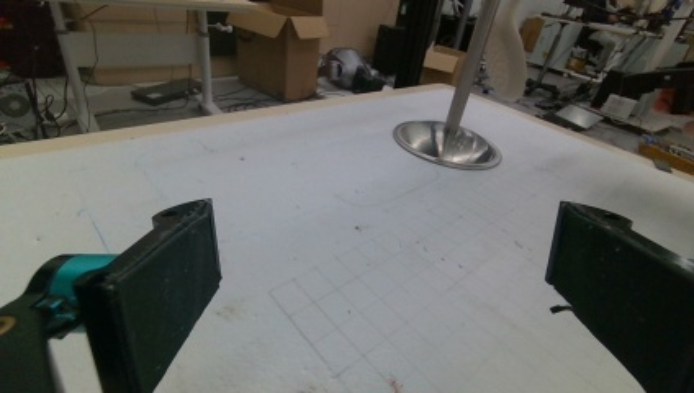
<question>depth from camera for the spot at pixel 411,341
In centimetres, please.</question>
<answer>21.3 centimetres</answer>
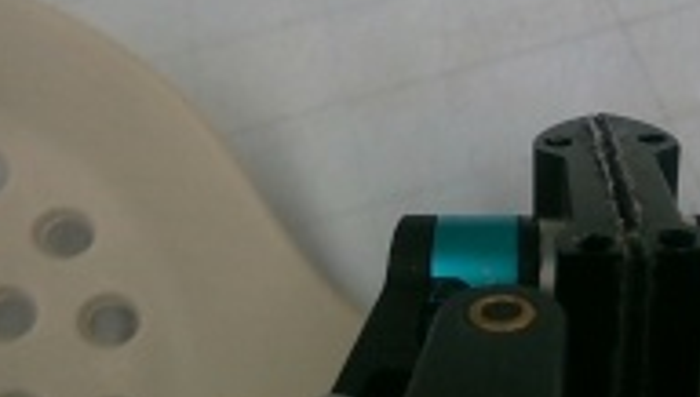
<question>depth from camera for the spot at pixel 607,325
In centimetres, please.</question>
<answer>7.1 centimetres</answer>
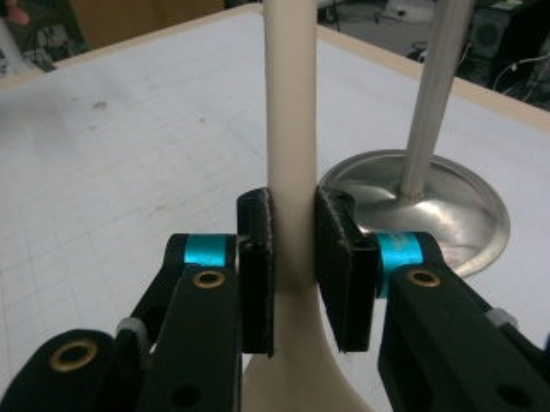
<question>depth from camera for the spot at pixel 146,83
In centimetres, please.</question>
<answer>51.7 centimetres</answer>
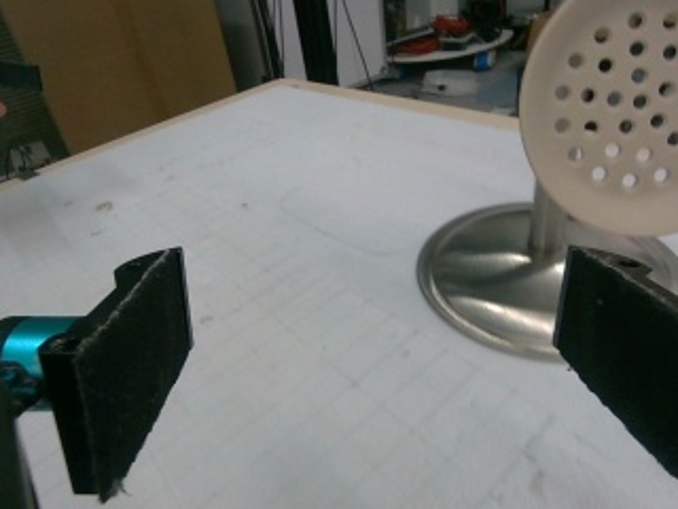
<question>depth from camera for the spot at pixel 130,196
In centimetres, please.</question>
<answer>46.1 centimetres</answer>
